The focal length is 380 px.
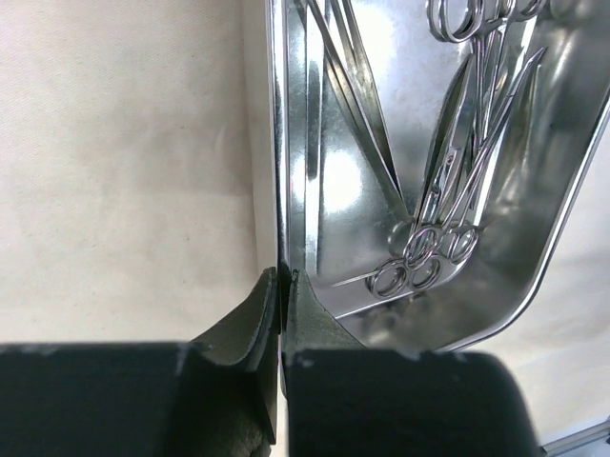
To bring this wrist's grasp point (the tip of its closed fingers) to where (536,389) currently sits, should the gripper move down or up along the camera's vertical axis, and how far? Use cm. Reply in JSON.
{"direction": "down", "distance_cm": 16.5}

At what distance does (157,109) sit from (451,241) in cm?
18.9

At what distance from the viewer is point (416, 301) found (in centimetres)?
25.1

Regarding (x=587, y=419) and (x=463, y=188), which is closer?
(x=463, y=188)

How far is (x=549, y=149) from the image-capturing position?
8.55 inches

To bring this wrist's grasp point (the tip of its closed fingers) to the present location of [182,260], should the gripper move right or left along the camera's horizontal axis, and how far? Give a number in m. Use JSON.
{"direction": "left", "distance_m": 0.055}

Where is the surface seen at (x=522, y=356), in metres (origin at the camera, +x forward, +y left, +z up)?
(0.370, -0.219, -0.124)

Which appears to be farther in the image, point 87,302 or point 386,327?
point 386,327

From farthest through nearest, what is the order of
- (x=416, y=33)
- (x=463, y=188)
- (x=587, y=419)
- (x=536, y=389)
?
(x=587, y=419), (x=536, y=389), (x=463, y=188), (x=416, y=33)

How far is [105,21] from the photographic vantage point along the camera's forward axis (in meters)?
0.128

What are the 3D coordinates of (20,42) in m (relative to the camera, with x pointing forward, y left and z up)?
(0.123, 0.094, 0.063)

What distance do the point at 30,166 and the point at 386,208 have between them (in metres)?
0.168

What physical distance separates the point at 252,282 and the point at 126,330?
0.071m

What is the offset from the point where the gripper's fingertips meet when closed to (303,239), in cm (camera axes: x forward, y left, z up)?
(5.5, -0.5, 1.4)

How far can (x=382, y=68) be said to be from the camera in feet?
0.555

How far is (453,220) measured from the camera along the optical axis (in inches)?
9.21

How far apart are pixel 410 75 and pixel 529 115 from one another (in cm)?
8.6

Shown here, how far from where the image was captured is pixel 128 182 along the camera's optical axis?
158mm

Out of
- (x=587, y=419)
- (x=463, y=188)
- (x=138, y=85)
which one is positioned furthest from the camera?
(x=587, y=419)

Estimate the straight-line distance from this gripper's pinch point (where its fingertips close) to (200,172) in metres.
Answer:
0.062

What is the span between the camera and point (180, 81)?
0.476ft

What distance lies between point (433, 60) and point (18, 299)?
22.2 centimetres

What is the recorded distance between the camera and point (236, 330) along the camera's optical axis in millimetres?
84

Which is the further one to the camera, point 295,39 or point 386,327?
point 386,327

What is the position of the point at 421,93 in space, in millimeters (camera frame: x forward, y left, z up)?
(182, -58, 68)

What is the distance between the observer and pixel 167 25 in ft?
0.440

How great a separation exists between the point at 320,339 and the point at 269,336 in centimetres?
1.1
